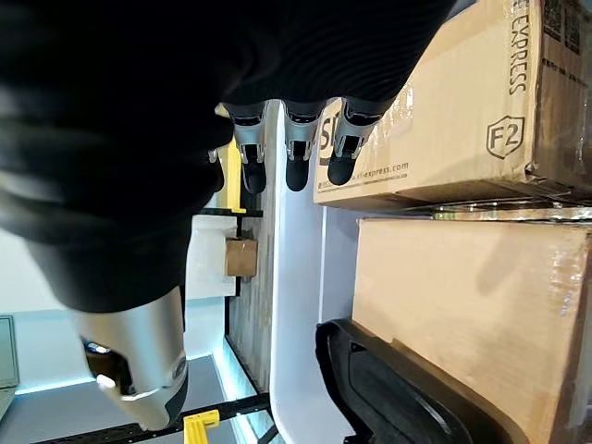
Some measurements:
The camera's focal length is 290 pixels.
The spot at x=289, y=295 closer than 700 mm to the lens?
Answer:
Yes.
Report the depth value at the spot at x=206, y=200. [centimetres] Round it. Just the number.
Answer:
7
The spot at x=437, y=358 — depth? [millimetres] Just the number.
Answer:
299
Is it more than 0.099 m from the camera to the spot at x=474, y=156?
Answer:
Yes.
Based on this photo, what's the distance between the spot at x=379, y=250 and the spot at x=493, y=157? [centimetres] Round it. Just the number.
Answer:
18
